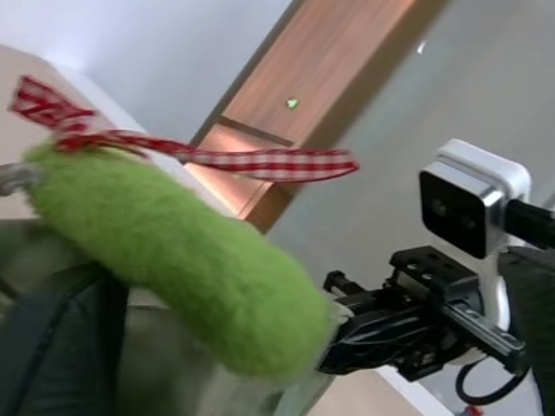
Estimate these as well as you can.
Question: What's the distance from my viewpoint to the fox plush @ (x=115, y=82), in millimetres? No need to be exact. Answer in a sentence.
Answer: I'd need a view that shows the fox plush, and this one doesn't.

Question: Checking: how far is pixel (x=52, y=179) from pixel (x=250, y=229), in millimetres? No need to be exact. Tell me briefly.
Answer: 34 millimetres

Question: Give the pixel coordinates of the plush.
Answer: (x=185, y=257)

